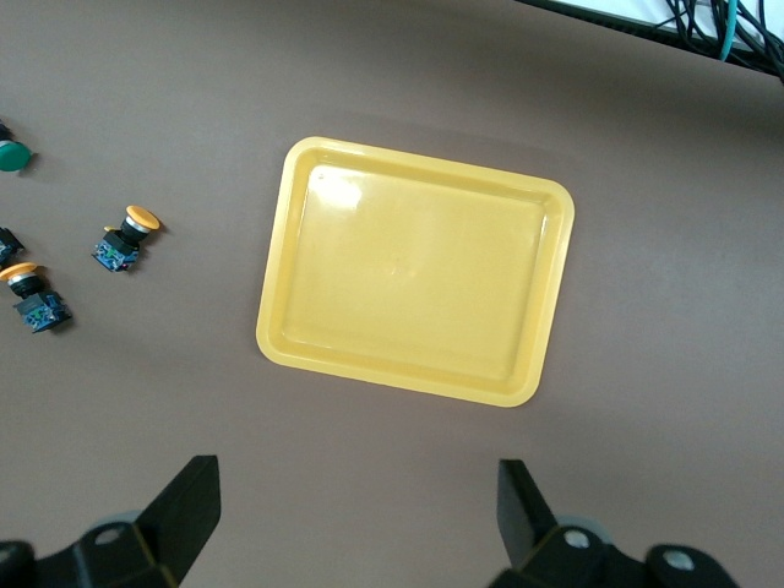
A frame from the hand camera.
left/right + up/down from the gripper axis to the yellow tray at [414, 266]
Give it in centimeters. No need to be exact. right: 4 centimeters and up: 5 centimeters
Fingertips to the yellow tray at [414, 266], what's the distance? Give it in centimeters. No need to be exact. 42 centimeters
